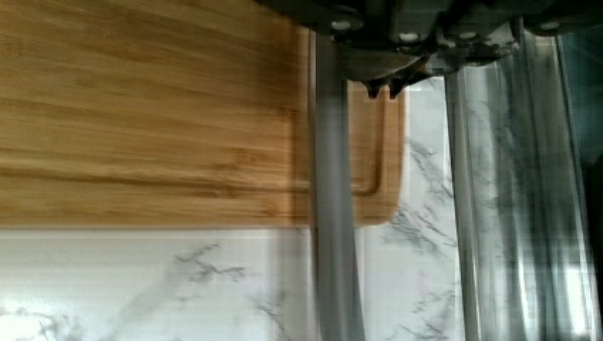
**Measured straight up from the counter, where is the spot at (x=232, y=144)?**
0.019 m

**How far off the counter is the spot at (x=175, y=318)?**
0.000 m

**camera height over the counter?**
0.184 m

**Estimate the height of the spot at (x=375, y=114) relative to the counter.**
0.019 m

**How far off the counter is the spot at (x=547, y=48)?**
0.046 m

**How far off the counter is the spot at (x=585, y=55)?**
0.037 m

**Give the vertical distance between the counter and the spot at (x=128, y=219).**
0.018 m

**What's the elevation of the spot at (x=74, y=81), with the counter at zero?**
0.018 m

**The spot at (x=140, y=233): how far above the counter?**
0.000 m

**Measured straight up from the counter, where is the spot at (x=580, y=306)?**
0.046 m

